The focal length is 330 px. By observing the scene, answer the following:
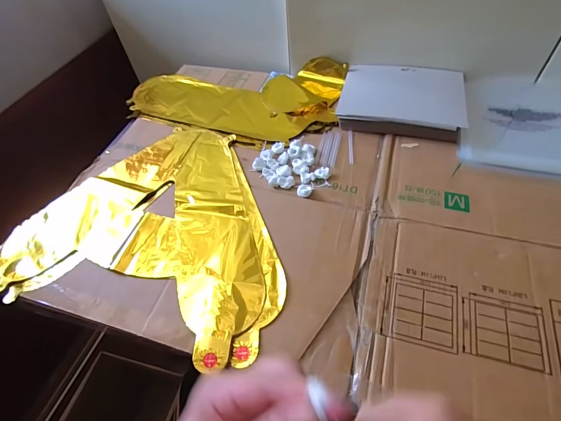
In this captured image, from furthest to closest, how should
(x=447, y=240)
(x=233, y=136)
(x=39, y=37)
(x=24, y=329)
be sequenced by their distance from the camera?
1. (x=24, y=329)
2. (x=39, y=37)
3. (x=233, y=136)
4. (x=447, y=240)

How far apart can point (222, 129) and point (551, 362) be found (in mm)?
566

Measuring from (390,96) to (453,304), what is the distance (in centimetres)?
38.1

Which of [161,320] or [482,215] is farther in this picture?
[482,215]

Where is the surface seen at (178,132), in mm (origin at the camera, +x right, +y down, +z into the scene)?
(-188, -145, 619)

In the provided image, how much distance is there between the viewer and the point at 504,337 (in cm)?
36.5

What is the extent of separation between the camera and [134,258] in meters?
0.453

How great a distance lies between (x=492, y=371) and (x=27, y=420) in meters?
1.285

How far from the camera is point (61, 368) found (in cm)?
108.7

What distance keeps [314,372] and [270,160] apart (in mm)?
321

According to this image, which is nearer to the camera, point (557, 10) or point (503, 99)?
point (557, 10)

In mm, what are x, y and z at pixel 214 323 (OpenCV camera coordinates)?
(-77, 132, 390)

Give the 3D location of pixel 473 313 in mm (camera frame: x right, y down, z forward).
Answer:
(223, 119, 384)

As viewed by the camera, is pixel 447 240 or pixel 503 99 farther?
pixel 503 99

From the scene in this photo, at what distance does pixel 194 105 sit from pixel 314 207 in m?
0.353

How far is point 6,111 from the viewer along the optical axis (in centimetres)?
82.0

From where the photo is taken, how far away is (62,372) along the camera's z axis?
3.566 ft

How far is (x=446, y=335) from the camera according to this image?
37.1 centimetres

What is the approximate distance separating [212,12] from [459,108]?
71.6 centimetres

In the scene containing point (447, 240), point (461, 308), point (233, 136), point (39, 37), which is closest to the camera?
point (461, 308)

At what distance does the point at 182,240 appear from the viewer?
1.528ft

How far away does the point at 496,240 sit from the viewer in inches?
17.16

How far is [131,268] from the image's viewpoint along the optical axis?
44.5cm
